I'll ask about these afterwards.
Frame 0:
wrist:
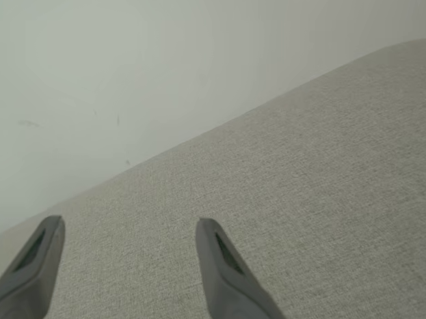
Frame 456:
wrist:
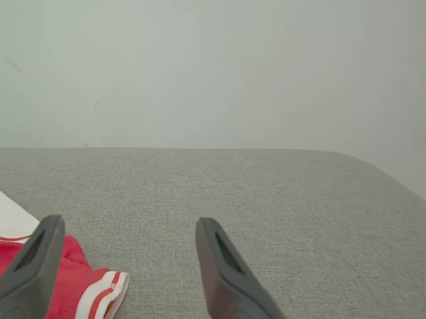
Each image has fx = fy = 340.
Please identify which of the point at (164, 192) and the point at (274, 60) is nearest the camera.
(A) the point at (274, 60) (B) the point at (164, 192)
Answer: B
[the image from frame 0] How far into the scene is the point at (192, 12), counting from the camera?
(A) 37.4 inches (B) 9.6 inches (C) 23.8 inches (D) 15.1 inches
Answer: C
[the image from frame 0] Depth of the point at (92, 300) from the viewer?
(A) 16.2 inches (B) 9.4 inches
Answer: B
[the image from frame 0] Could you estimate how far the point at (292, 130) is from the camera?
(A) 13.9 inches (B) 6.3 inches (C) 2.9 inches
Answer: A
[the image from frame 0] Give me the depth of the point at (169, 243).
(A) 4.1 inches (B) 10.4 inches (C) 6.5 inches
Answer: B
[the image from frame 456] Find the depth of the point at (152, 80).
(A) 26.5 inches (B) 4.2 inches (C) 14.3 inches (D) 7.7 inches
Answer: A
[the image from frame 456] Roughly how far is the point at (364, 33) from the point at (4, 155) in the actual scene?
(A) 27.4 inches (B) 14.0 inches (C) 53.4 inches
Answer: A
